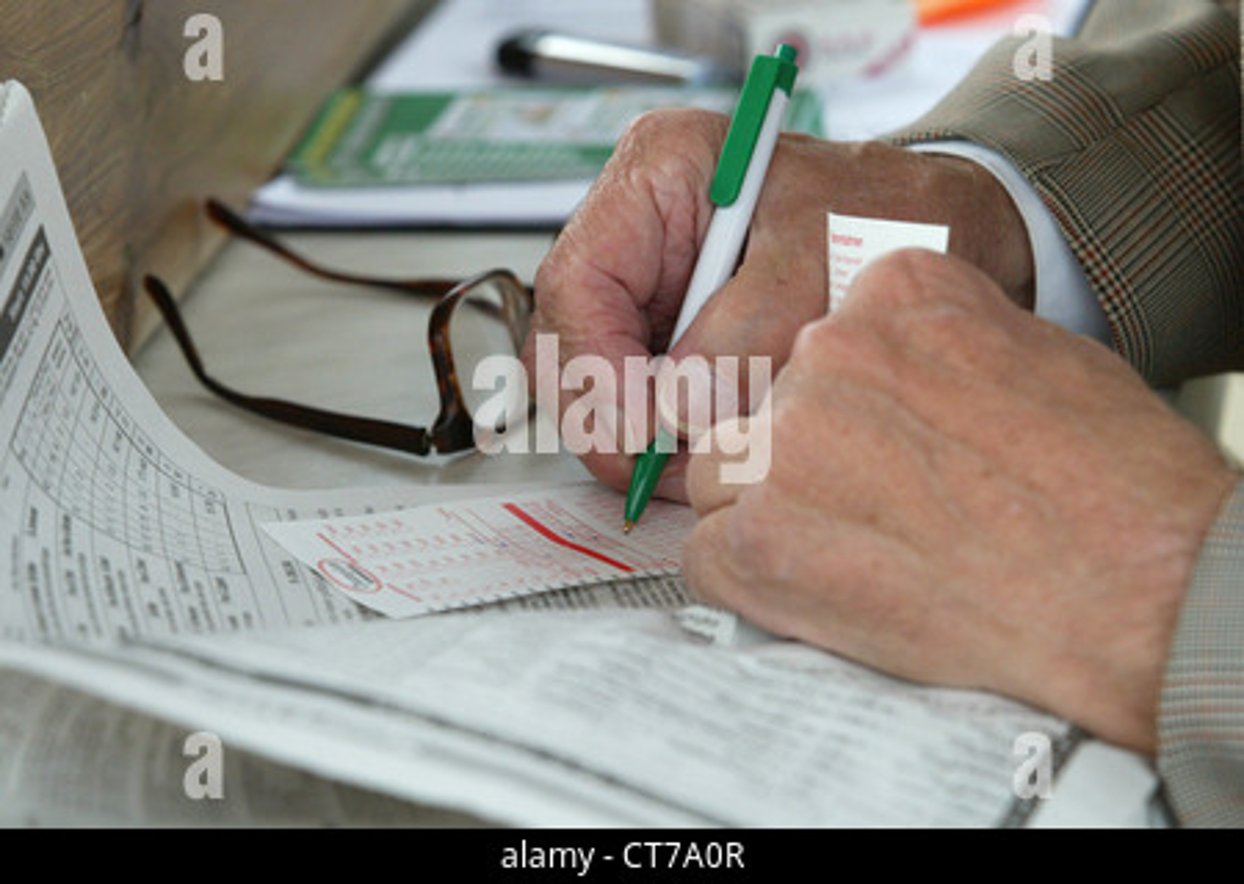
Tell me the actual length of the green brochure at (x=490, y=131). It measures roughly 18.6 cm.
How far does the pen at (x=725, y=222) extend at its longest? I make the pen at (x=725, y=222) about 12.5 cm.
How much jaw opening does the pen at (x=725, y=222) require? Somewhere near 1.0 cm.
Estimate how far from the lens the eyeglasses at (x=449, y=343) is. 59.2 cm, roughly.
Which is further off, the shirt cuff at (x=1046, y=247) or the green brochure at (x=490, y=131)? Farther: the green brochure
